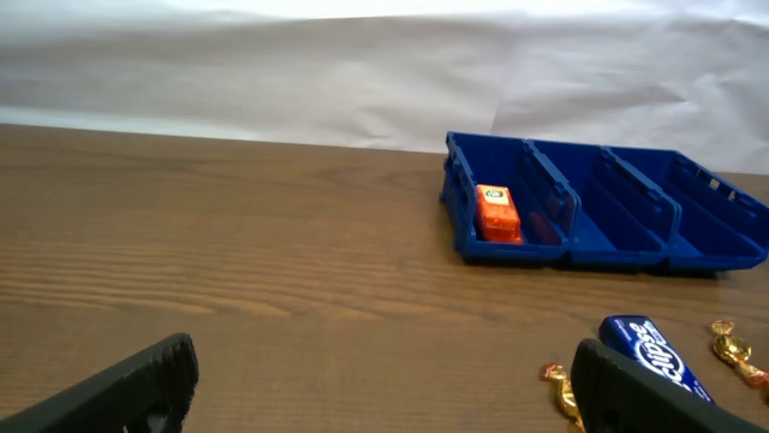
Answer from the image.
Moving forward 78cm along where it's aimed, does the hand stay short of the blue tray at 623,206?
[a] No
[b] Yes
[a] No
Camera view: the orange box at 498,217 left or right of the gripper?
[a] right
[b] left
[a] right
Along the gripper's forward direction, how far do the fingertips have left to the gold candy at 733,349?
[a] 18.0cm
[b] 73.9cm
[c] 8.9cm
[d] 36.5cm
[a] 18.0cm
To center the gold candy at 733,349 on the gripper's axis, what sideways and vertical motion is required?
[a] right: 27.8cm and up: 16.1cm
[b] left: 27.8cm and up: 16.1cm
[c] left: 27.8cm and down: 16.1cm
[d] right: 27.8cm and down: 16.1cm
[d] right: 27.8cm and down: 16.1cm
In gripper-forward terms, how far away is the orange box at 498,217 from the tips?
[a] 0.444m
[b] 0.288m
[b] 0.288m
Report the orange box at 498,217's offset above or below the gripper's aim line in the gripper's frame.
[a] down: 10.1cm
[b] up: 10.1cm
[a] down: 10.1cm
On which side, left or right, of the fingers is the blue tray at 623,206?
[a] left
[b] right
[b] right
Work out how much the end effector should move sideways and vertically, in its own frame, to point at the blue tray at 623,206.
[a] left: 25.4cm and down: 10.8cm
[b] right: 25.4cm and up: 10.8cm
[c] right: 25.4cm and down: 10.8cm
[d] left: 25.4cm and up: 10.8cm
[c] right: 25.4cm and down: 10.8cm
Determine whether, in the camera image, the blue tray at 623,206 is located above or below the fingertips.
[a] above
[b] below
[a] above
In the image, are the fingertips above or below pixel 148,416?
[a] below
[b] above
[b] above
